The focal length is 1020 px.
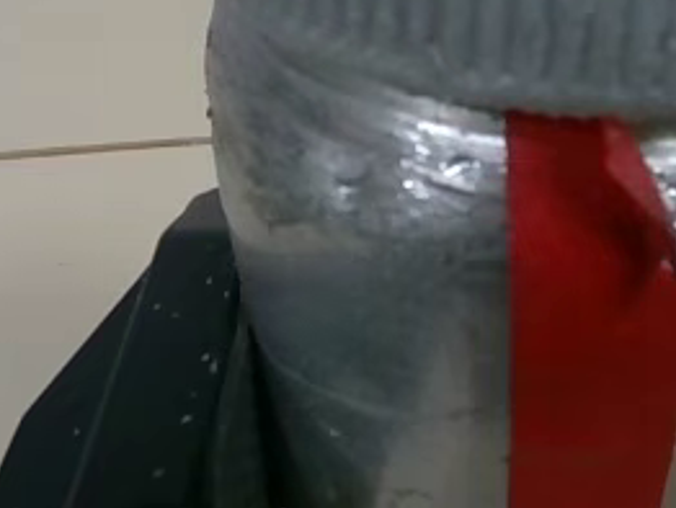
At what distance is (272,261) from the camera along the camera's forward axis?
62 millimetres

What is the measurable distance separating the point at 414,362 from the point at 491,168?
0.013m

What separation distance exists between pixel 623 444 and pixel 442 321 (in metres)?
0.013

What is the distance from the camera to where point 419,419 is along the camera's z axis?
2.38 inches

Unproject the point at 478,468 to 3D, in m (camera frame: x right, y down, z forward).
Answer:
(0.008, 0.012, 0.061)

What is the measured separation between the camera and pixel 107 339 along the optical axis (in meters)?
0.070

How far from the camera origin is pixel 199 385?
0.215 feet

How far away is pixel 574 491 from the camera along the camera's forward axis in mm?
61

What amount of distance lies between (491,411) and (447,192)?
0.044ft

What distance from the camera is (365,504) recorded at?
0.220 ft

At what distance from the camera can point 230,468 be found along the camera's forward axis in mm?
66

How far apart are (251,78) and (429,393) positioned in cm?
2.1

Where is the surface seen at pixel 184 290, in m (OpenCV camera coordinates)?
(-0.010, 0.002, 0.072)

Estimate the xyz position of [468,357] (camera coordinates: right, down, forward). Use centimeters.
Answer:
(0.7, 0.6, 5.7)

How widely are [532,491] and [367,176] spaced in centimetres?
2.1

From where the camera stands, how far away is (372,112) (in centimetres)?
5.4

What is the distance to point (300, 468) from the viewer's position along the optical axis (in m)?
0.070

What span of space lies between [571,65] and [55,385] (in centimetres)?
3.9
